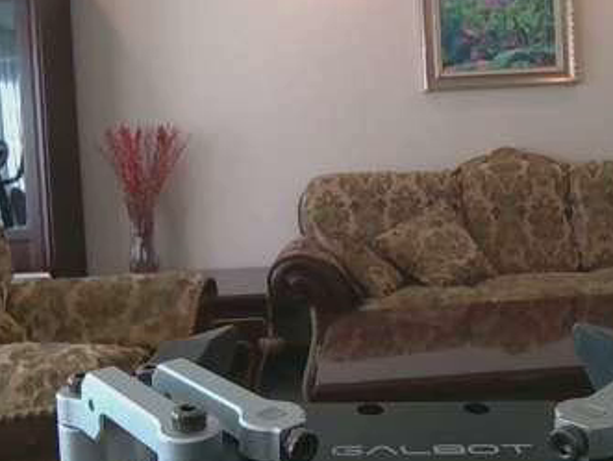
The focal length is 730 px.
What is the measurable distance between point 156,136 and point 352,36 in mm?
1113

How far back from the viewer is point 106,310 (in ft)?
7.682

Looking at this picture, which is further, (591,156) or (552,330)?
(591,156)

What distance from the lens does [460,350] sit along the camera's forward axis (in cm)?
186.4

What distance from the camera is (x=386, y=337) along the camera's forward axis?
2.069m

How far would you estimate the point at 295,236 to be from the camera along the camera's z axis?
3746 mm

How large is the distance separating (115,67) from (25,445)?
267.7cm

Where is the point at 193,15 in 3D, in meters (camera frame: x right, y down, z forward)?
(-0.573, -1.095, 3.702)

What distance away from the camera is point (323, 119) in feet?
12.171

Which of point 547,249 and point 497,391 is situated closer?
point 497,391

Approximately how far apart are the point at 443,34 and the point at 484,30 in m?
0.211

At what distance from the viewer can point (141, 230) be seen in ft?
11.876

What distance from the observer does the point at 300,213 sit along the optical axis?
3.497 metres

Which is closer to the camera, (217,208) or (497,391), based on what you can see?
(497,391)

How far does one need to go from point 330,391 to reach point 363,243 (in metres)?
1.480

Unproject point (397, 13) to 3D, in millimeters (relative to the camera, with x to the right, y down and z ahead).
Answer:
(463, -1108, 3643)

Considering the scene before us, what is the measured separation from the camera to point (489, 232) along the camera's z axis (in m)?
3.388
